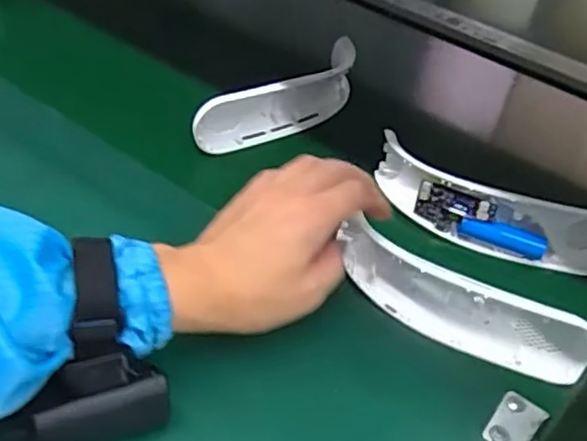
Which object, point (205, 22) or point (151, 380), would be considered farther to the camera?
point (205, 22)

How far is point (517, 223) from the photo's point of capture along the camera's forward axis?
488 millimetres

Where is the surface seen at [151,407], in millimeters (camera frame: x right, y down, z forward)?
(-75, 99, 351)

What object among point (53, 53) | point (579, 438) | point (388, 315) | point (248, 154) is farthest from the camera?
point (53, 53)

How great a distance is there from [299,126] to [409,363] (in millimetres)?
267

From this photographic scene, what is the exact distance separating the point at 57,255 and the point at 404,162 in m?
0.28

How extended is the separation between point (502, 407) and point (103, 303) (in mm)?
238

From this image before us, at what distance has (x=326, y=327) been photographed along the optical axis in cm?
43.6

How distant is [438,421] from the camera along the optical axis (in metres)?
0.38

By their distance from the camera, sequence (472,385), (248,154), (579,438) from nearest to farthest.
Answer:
(579,438)
(472,385)
(248,154)

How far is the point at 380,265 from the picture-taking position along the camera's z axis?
45.9 cm

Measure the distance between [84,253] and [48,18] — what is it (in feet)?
1.64

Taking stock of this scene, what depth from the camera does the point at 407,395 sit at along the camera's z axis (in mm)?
398

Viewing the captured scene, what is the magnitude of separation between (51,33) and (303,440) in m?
0.58

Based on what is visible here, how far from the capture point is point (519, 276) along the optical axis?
50.2 cm

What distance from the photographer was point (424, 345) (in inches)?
16.98

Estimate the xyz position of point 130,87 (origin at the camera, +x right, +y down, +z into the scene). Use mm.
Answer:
(-190, -155, 775)

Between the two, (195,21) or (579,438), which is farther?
(195,21)

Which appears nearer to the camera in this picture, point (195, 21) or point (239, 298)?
point (239, 298)

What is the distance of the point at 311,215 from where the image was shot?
1.235ft

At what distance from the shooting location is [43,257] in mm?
325

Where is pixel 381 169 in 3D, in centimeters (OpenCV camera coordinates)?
(7.3, -4.2, 54.7)

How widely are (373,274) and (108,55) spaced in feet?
1.50
